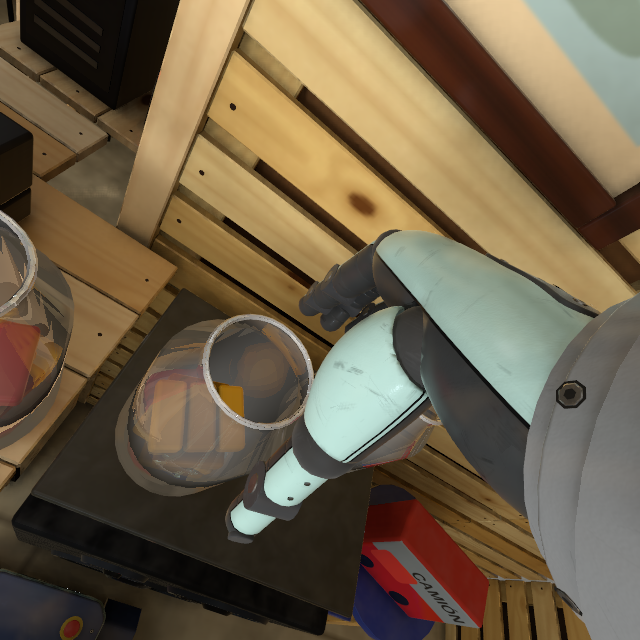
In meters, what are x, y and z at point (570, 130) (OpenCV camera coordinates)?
(0.247, -0.187, 0.359)

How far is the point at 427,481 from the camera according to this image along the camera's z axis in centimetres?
107.0

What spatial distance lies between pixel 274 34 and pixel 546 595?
2.023 meters

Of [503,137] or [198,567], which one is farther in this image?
[198,567]

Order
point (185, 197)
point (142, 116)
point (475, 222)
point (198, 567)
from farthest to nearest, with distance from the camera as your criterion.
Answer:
1. point (142, 116)
2. point (198, 567)
3. point (185, 197)
4. point (475, 222)

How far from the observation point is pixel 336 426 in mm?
99

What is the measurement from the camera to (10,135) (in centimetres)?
41.1

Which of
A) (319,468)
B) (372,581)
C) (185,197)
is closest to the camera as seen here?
(319,468)

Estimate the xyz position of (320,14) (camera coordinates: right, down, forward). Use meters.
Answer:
(0.000, -0.294, 0.350)

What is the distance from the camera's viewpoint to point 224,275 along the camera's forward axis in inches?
27.73

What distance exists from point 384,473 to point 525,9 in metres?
1.086

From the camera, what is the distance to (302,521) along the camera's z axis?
0.563 meters

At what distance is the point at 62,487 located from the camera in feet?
1.375

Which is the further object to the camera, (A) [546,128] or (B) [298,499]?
(A) [546,128]

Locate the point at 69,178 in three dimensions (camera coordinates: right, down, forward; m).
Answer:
(-1.143, -0.646, 1.660)

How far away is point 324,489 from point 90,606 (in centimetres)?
82.1

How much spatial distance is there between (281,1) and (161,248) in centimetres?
41.6

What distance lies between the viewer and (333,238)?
536mm

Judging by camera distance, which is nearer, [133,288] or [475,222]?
[475,222]

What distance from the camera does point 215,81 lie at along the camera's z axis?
0.413 metres

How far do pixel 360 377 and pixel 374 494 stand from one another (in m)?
0.979

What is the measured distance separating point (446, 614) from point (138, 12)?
125.1 centimetres

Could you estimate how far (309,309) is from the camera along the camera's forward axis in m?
0.209
